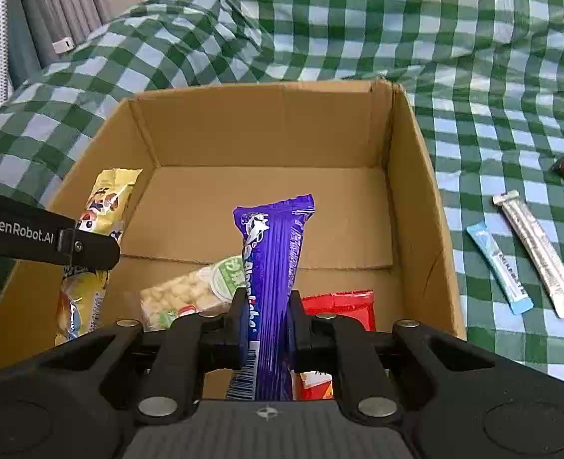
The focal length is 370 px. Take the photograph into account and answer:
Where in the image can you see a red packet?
[339, 308]

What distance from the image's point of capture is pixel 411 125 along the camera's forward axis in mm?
282

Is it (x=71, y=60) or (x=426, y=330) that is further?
(x=71, y=60)

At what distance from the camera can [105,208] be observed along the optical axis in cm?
19.8

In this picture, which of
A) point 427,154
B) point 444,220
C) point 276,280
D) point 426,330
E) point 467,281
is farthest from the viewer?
point 467,281

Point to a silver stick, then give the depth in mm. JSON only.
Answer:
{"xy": [541, 256], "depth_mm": 315}

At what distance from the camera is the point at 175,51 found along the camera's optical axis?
1.478 feet

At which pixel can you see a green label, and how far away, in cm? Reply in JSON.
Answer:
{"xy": [230, 276], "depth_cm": 29.2}

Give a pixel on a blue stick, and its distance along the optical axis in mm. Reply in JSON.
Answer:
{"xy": [501, 268], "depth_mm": 321}

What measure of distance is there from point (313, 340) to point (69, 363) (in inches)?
2.42

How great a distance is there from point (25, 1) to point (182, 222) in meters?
0.69

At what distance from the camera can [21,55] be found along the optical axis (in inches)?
24.28

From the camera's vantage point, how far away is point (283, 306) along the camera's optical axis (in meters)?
0.13

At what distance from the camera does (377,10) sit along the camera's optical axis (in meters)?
0.50

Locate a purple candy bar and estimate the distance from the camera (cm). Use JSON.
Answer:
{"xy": [272, 266], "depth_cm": 13.8}

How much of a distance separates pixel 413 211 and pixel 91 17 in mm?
967

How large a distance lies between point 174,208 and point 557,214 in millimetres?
441

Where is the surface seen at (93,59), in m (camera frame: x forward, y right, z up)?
(0.369, -0.223, 0.201)

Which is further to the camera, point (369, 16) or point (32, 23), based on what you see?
point (32, 23)

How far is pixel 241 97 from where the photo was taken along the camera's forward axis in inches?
13.87

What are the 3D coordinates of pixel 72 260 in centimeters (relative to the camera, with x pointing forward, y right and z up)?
(16.4, -10.3, -1.6)

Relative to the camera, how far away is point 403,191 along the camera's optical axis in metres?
0.31

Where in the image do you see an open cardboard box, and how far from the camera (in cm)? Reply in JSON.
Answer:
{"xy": [272, 126], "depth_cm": 37.5}
